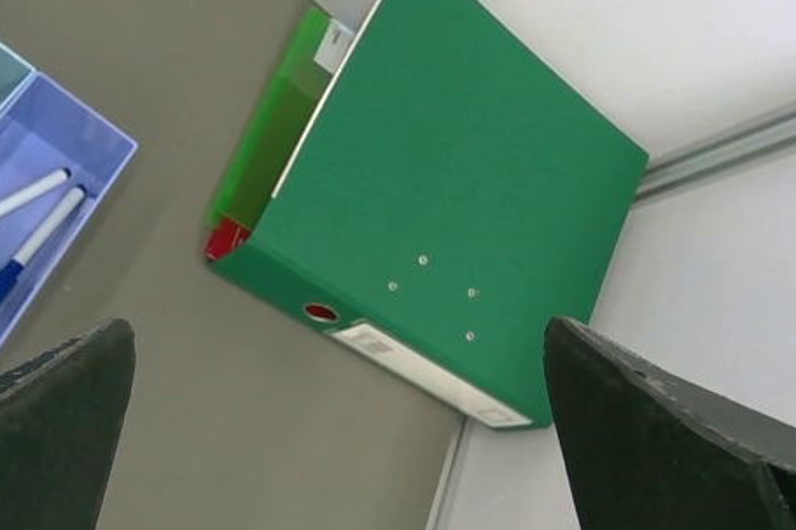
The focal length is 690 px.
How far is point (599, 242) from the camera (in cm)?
62.5
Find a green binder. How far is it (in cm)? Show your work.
Position in the image: (460, 216)
Edges: (371, 357), (551, 70)
Span in pixels = sqrt((551 - 371)**2 + (357 - 70)**2) = 339 px
Actual span ~ 29.9 cm
Distance = focal length * actual span / span in pixels = 690 * 29.9 / 339 = 60.9 cm
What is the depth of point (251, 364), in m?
0.53
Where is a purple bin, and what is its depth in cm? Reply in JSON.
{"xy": [84, 154], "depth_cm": 47.1}
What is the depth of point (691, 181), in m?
0.65
